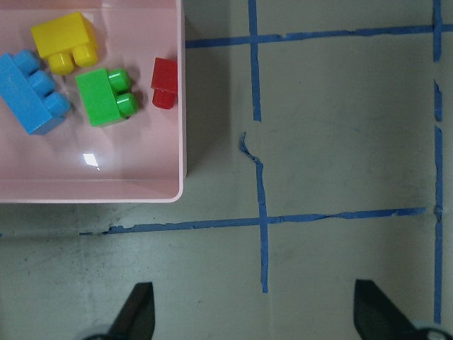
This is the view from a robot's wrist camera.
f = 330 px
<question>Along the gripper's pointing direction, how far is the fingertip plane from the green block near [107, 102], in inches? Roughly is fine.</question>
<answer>Around 10 inches.</answer>
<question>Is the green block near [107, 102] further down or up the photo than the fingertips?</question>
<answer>Up.</answer>
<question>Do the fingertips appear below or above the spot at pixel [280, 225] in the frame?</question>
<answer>Below.</answer>
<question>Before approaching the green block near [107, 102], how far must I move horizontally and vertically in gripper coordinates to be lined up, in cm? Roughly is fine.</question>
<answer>Left 16 centimeters, then up 11 centimeters.</answer>
